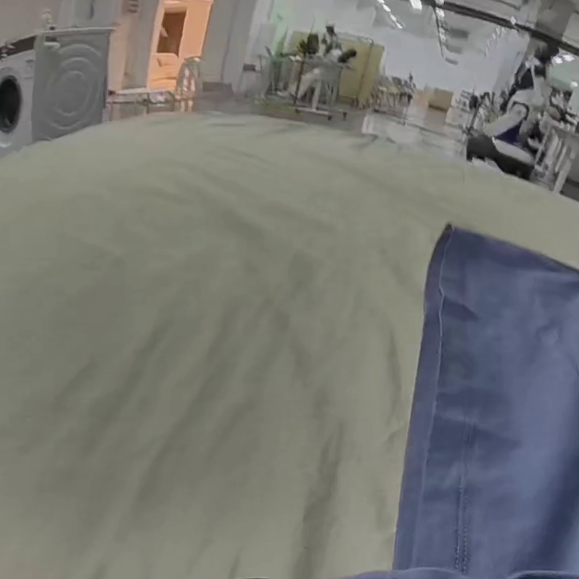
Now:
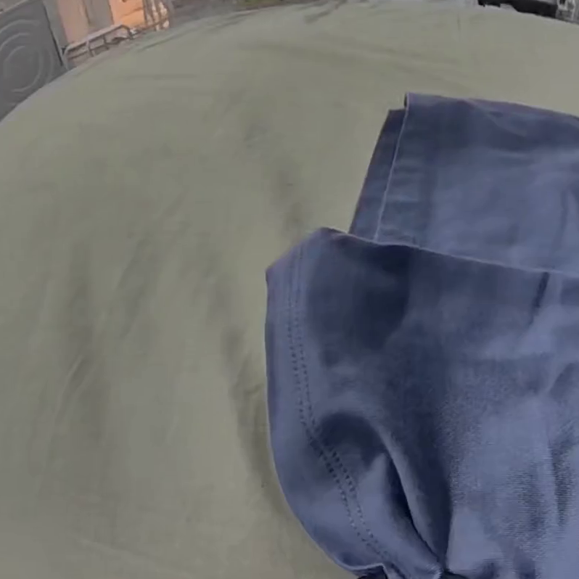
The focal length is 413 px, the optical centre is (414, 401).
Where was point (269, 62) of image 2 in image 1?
[347, 177]
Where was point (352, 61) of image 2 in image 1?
[406, 195]
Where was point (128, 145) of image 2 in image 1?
[261, 200]
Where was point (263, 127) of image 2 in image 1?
[365, 223]
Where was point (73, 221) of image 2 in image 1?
[239, 231]
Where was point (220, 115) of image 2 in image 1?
[329, 205]
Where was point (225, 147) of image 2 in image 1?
[344, 227]
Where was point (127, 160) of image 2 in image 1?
[268, 210]
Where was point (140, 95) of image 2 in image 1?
[247, 166]
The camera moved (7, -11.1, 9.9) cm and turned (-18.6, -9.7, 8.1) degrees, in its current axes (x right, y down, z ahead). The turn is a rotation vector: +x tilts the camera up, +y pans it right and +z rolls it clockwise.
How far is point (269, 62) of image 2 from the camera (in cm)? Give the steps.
In image 1: (347, 177)
Lens distortion: too large to triangulate
Depth by eye ≈ 28.5 cm
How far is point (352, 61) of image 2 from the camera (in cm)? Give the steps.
In image 1: (406, 195)
Lens distortion: too large to triangulate
Depth by eye ≈ 27.8 cm
